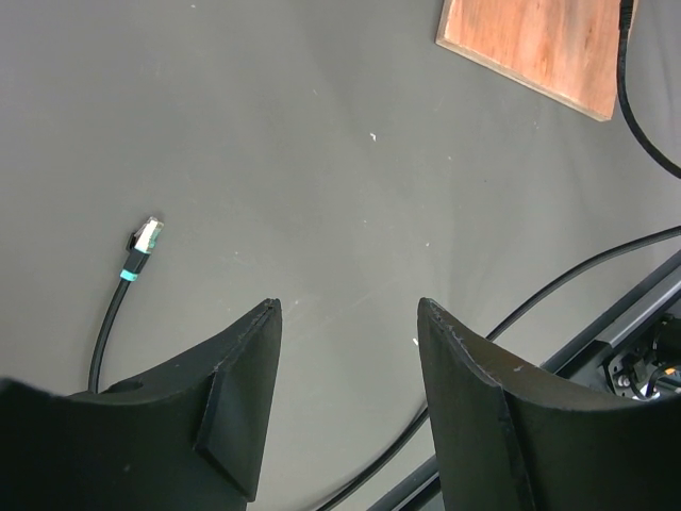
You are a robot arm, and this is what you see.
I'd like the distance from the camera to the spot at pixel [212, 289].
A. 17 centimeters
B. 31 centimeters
B
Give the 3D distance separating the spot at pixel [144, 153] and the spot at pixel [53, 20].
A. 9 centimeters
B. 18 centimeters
A
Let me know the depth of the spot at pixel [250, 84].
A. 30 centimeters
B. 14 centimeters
A
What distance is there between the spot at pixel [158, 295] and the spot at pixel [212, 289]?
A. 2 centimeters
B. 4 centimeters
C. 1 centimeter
B
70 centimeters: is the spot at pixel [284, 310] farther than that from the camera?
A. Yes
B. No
B
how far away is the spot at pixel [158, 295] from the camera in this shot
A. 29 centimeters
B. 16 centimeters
A
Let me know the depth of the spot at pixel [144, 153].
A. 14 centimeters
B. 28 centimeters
B
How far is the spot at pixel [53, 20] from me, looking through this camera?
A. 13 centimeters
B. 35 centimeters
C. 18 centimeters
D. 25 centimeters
D
